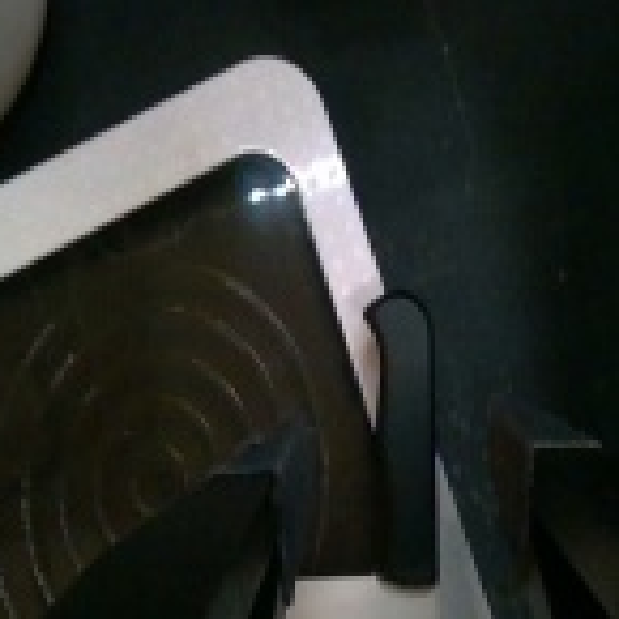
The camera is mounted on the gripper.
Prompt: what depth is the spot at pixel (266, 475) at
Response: Its depth is about 11.2 centimetres.

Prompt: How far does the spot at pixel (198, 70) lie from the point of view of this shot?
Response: About 22.1 centimetres from the camera.

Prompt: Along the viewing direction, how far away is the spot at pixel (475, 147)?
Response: Somewhere near 20.6 centimetres.

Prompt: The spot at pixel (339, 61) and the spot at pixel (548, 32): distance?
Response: ~6.8 centimetres

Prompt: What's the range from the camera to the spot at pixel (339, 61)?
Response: It's roughly 21.8 centimetres from the lens.

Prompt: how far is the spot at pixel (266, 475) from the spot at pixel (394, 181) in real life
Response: Around 11.2 centimetres, point to point.

